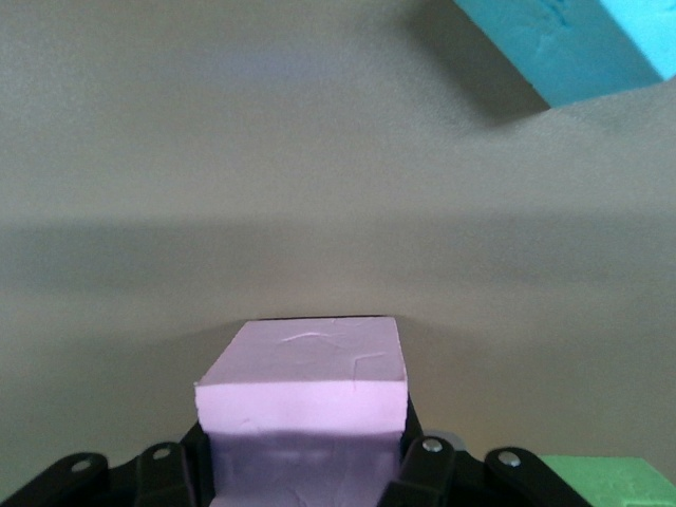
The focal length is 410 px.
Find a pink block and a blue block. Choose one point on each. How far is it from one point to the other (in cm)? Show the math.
Pink block: at (301, 401), depth ≈ 11.5 cm
Blue block: at (581, 50), depth ≈ 11.8 cm
Gap in the image plane ≈ 13.0 cm
Depth gap = 11.8 - 11.5 = 0.3 cm
Straight-line distance = √(gap in the image plane² + depth gap²) = √(13.0² + 0.3²) = 13.0 cm
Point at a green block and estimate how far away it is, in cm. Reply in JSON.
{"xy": [608, 481], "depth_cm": 17.9}
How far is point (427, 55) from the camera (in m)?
0.157
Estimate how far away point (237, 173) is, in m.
0.169
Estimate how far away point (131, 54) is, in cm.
15.9
